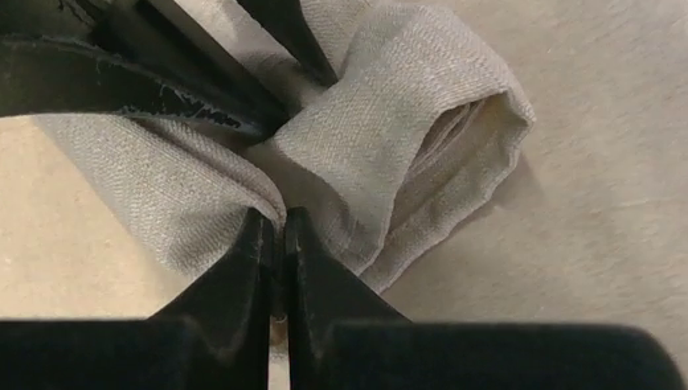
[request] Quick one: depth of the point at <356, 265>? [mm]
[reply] Around 143 millimetres
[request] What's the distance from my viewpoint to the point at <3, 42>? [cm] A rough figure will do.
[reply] Around 7 centimetres
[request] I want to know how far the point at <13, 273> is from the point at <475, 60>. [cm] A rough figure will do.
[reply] Around 19 centimetres
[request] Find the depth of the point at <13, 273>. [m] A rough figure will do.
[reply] Around 0.21 metres
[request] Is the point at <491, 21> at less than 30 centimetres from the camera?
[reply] Yep
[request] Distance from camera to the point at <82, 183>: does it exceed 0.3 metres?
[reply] Nope
